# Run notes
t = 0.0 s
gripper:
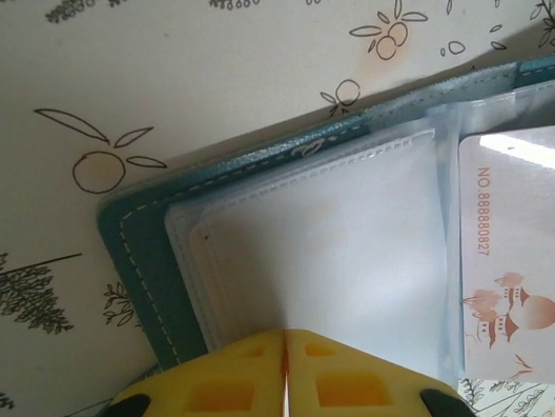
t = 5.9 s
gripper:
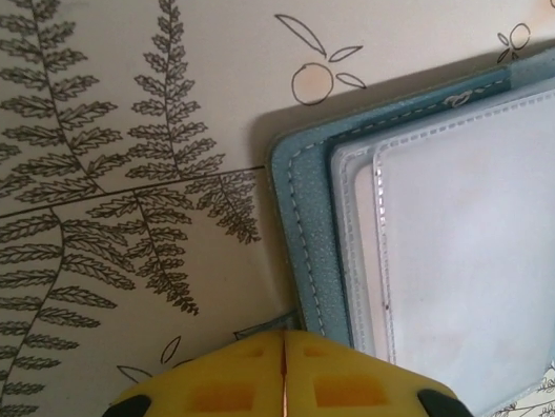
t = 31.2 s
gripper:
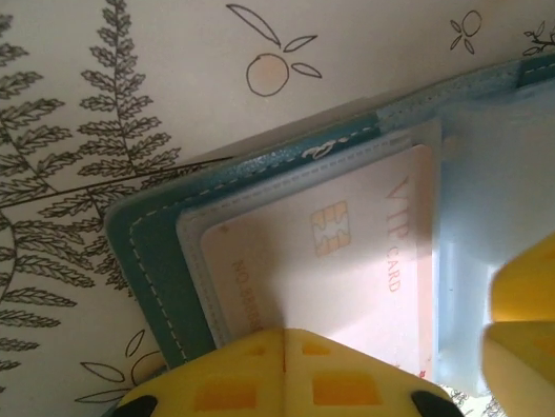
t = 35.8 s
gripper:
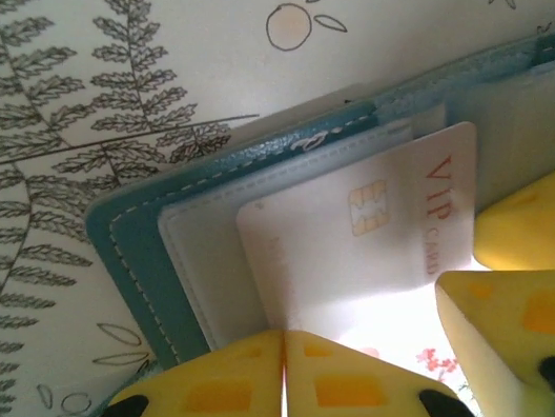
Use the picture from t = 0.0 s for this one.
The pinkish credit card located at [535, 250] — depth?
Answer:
About 0.107 m from the camera.
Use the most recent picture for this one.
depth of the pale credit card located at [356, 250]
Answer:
Close to 0.091 m.
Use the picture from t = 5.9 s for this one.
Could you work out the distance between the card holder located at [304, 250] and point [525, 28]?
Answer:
Best guess: 0.070 m.
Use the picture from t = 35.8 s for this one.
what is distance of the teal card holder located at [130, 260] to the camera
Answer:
The camera is 0.076 m from the teal card holder located at [130, 260].
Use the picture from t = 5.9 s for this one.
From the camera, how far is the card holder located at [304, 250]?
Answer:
It's 0.084 m away.
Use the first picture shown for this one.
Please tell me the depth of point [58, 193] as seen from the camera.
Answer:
Looks like 0.070 m.
